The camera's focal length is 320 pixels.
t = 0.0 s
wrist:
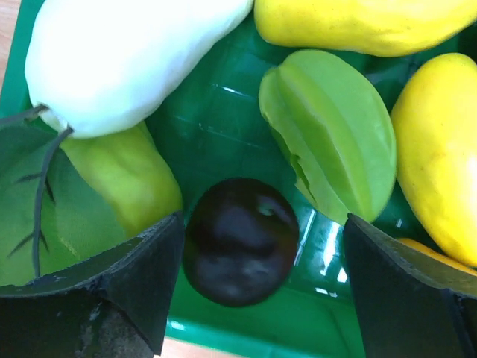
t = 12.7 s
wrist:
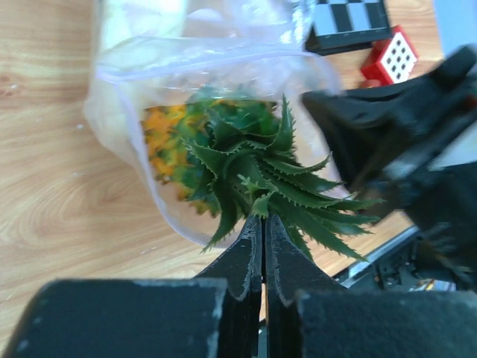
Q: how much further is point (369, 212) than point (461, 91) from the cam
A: 0.045 meters.
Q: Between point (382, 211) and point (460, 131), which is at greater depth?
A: Point (382, 211).
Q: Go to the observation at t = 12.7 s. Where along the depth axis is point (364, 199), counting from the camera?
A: 0.163 meters.
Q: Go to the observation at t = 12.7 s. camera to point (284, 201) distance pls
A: 0.149 meters.
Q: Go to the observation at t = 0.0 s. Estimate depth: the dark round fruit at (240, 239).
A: 0.137 meters.
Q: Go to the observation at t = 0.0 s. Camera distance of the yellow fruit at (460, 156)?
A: 0.143 meters.
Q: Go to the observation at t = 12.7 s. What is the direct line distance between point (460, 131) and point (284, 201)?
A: 0.077 meters.
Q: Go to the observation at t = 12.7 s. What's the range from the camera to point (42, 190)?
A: 0.262 meters.
